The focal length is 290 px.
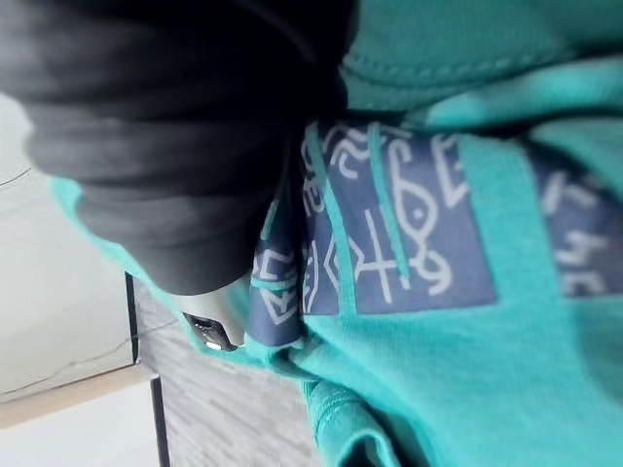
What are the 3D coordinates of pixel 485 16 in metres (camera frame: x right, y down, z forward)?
(0.026, -0.033, 0.042)

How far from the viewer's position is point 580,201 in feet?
0.123

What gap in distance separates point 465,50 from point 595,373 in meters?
0.051

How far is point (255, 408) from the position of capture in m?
1.238

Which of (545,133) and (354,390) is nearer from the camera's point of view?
(545,133)

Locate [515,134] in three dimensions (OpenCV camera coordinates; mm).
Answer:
(34, -18, 46)

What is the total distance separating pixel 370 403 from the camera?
7.4cm

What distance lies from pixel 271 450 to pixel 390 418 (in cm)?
135.8

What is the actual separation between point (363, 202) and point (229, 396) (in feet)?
5.092

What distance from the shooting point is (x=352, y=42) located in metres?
0.062

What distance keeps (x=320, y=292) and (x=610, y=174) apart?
49 millimetres

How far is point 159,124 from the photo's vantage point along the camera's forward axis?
0.061 meters

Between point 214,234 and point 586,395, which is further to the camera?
point 214,234

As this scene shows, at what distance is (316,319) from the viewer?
0.214 ft

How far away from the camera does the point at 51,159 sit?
0.058m

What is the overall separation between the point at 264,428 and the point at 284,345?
1343 mm

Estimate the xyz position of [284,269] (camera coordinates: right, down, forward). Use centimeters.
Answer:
(-0.4, 0.6, 6.8)

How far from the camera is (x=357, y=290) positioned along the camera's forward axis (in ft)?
0.192

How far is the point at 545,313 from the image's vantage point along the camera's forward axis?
0.136ft

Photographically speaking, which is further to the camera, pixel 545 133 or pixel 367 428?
pixel 367 428
